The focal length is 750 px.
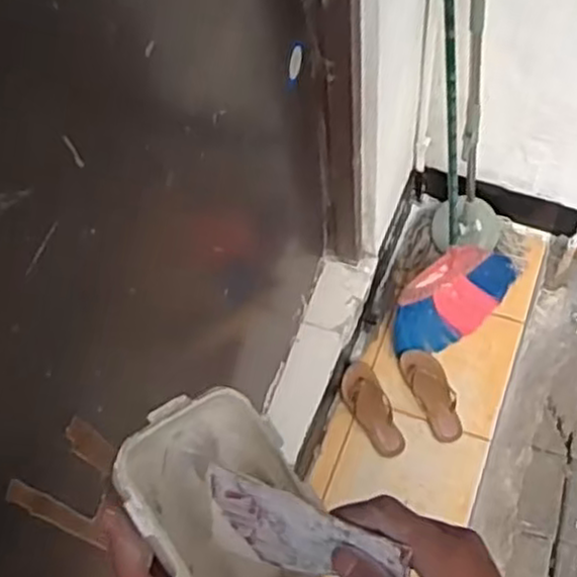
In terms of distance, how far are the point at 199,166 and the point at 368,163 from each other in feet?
1.848

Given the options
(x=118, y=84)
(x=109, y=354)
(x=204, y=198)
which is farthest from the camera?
(x=204, y=198)

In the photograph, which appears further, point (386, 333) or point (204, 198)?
point (386, 333)

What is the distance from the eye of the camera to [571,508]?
1767 millimetres

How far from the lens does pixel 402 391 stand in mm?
1633

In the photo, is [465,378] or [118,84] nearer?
[118,84]

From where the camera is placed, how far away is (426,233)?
1.825 meters

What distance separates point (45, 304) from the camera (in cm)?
66.8

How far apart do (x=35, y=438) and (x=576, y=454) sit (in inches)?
59.51

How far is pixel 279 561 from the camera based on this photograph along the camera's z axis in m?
0.441

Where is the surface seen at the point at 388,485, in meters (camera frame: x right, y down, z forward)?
(0.211, 0.415, 1.557)

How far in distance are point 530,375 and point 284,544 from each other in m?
1.634

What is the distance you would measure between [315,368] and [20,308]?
953mm

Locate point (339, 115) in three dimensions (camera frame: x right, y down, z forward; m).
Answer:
(0.086, -0.290, 1.281)

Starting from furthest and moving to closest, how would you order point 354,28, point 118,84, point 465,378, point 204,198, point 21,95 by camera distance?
1. point 465,378
2. point 354,28
3. point 204,198
4. point 118,84
5. point 21,95

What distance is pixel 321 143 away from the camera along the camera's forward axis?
1.338 meters

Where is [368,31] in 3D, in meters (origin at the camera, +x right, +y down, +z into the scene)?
(0.120, -0.379, 1.131)

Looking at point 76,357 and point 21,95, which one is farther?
point 76,357

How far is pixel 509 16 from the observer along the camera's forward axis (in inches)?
52.09

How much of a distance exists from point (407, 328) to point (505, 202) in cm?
39.5

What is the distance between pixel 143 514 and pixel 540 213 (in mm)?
1546

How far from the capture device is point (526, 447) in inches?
72.69

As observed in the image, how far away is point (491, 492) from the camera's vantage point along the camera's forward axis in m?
1.813
